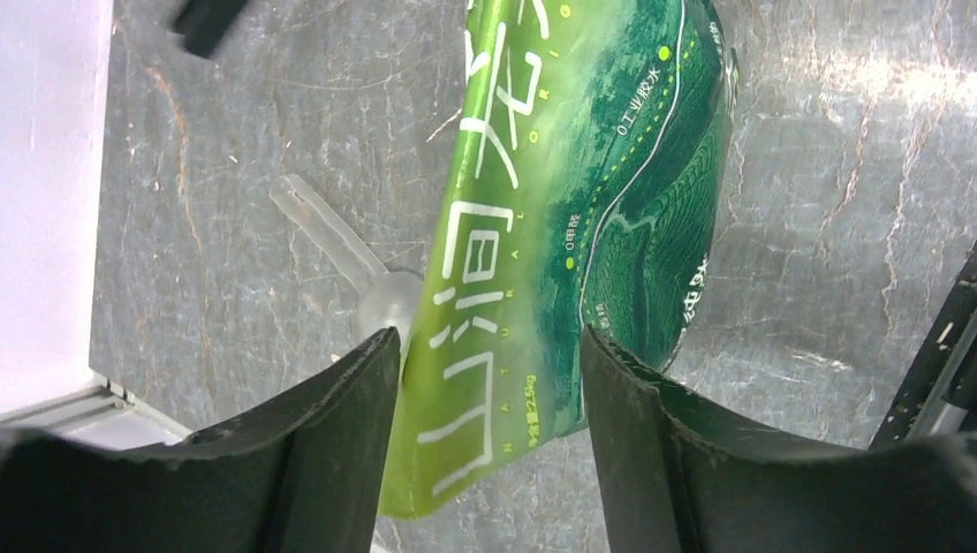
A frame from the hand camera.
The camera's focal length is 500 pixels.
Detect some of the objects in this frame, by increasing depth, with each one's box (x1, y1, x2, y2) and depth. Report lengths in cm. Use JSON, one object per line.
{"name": "black metal bar", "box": [869, 243, 977, 449], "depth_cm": 27.4}
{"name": "clear plastic spoon", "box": [270, 175, 423, 348], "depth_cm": 39.8}

